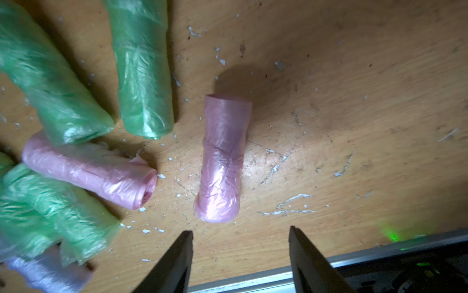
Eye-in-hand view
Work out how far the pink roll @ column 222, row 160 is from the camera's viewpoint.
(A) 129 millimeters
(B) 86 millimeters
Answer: A
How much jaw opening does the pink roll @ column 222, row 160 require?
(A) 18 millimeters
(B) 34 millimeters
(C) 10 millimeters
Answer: B
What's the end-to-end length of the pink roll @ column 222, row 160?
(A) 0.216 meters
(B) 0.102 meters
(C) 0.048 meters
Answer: B
